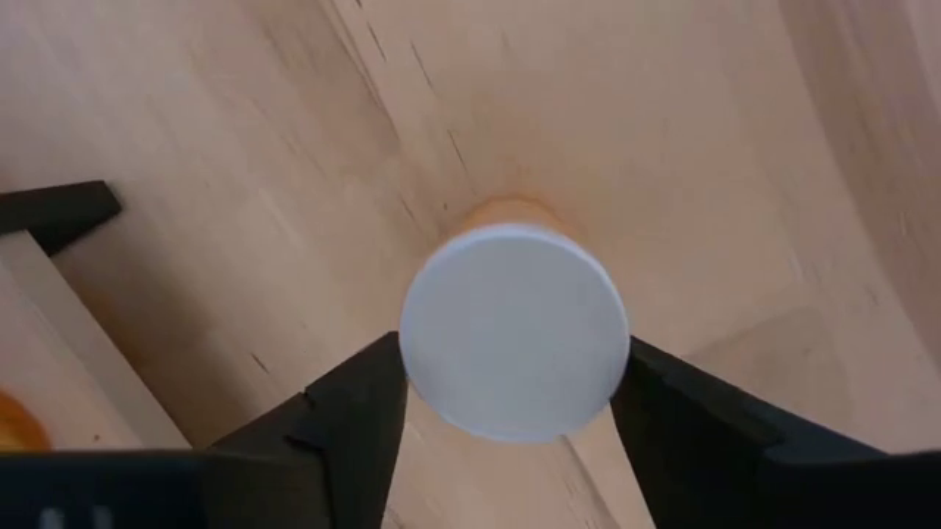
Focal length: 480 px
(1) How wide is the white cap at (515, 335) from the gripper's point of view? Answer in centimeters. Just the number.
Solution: 4.1
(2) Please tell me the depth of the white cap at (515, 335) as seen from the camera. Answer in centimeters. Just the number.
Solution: 8.6
